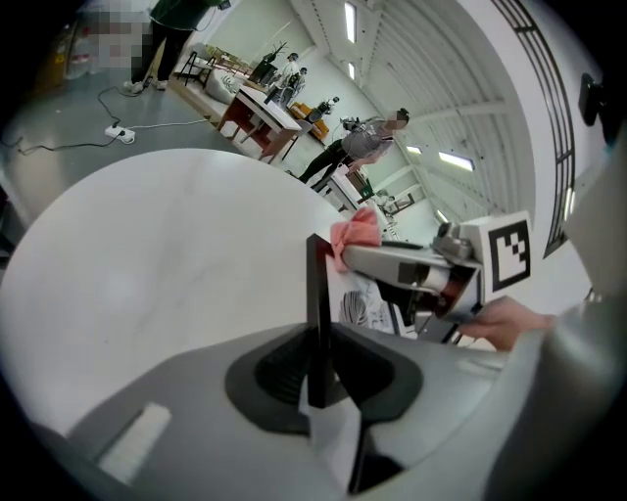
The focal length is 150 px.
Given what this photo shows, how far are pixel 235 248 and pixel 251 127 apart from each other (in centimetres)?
181.6

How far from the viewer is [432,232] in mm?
5443

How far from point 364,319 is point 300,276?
0.104 meters

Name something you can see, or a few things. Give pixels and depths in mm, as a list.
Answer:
- cloth (356, 230): 150 mm

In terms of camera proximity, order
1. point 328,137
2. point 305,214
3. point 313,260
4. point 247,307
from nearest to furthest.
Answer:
point 247,307 < point 313,260 < point 305,214 < point 328,137

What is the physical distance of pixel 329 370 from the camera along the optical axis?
0.098 m

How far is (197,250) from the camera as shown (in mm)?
79

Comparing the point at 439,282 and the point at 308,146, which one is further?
the point at 308,146

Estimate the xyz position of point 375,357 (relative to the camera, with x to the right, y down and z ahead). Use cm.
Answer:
(3.2, 5.9, 6.7)

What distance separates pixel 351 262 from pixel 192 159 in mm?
180

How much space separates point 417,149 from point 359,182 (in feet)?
8.401

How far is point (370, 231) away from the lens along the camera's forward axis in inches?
5.83

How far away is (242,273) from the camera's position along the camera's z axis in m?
0.096

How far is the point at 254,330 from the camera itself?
85mm

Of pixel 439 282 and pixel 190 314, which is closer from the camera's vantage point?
pixel 190 314

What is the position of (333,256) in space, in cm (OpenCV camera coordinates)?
(1.9, 0.8, 17.5)

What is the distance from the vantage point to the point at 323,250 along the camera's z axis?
0.543 feet

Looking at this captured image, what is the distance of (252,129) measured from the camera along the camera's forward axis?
1.145m
